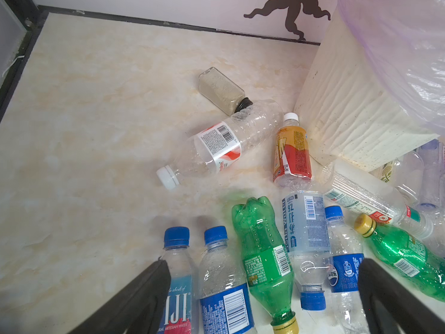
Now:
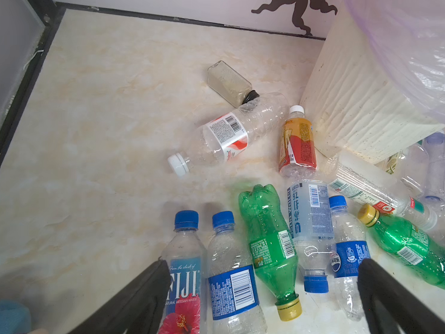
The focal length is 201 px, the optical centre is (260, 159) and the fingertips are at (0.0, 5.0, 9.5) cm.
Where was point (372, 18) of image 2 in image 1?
[368, 27]
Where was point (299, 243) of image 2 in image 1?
[294, 257]
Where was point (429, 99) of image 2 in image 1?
[427, 111]
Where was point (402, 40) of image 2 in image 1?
[399, 51]
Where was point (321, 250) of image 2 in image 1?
[317, 265]
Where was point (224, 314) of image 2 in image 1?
out of view
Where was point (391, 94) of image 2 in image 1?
[386, 105]
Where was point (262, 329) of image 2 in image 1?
out of view
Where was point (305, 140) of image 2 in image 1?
[299, 149]
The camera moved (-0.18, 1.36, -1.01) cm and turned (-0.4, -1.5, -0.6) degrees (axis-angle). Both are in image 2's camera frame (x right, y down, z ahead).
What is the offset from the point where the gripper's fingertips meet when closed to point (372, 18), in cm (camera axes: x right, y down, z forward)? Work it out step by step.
Same point in image 1: (368, 27)
Lens distortion: small
With the camera's turn undone = (368, 27) rotated by (0.4, 1.5, 0.6) degrees = (377, 24)
Disparity in y = 24 - 18 = 6 px, too small to triangulate
Depth by eye: about 21.8 cm
Right of the camera: about 12.2 cm
Down from the camera: about -14.5 cm
Offset = (right, down, depth) - fingertips = (12.2, -14.5, 21.8) - (0.0, 5.0, 9.5) = (12.2, -19.5, 12.3) cm
Would closing now pinch that exact spot? no
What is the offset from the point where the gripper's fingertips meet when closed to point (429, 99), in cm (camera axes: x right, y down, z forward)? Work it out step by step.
Same point in image 1: (427, 111)
Lens distortion: small
With the camera's turn undone = (427, 111) rotated by (0.4, 1.5, 0.6) degrees = (437, 110)
Disparity in y = 110 - 99 = 11 px
Pixels from centre = 110 - 159 = -49 px
Depth = (focal length * move down - pixels from centre * move ahead) / disparity = (201 * 1.36 - (-49) * (-1.01)) / 11 = (273.36 - 49.49) / 11 = 223.87 / 11 = 20.4 cm
Right of the camera: about 17.2 cm
Down from the camera: about -5.7 cm
Offset = (right, down, depth) - fingertips = (17.2, -5.7, 20.4) - (0.0, 5.0, 9.5) = (17.2, -10.7, 10.9) cm
Would closing now pinch that exact spot? no
